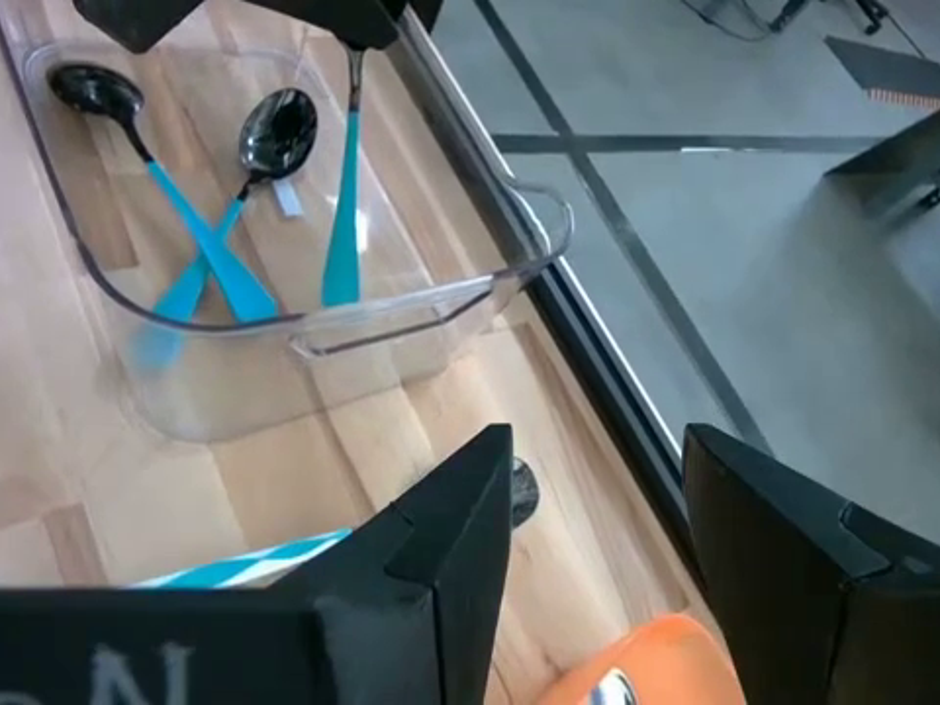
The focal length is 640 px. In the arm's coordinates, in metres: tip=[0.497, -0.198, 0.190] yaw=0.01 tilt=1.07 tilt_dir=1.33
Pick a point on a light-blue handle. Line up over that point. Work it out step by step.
Light-blue handle: at (341, 281)
Spot straight below the gripper: (381, 662)
Gap right in the image ≈ -0.049 m
Gap up in the image ≈ 0.161 m
Image right, in the arm's axes = (cos(yaw), sin(yaw)) = (cos(0.01), sin(0.01)) = (1.000, 0.010)
Image up, in the arm's axes = (-sin(yaw), cos(yaw)) = (-0.010, 1.000)
Move = gap right × image right + gap up × image up = -0.049 × (1.000, 0.010) + 0.161 × (-0.010, 1.000) = (-0.051, 0.161) m
Target = tip + move = (0.497, -0.198) + (-0.051, 0.161) = (0.446, -0.037) m
Distance to move = √((-0.051)² + 0.161²) = 0.169 m
Lined up before the move (within 0.02 m)? 0.169 ≥ 0.02, so no
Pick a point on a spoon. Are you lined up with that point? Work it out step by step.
Spoon: at (93, 89)
Spot straight below the gripper: (381, 662)
Gap right in the image ≈ -0.181 m
Gap up in the image ≈ 0.226 m
Image right, in the arm's axes = (cos(yaw), sin(yaw)) = (cos(0.01), sin(0.01)) = (1.000, 0.010)
Image up, in the arm's axes = (-sin(yaw), cos(yaw)) = (-0.010, 1.000)
Move = gap right × image right + gap up × image up = -0.181 × (1.000, 0.010) + 0.226 × (-0.010, 1.000) = (-0.183, 0.224) m
Target = tip + move = (0.497, -0.198) + (-0.183, 0.224) = (0.314, 0.026) m
Distance to move = √((-0.183)² + 0.224²) = 0.289 m
Lined up (within 0.02 m)? 0.289 ≥ 0.02, so no
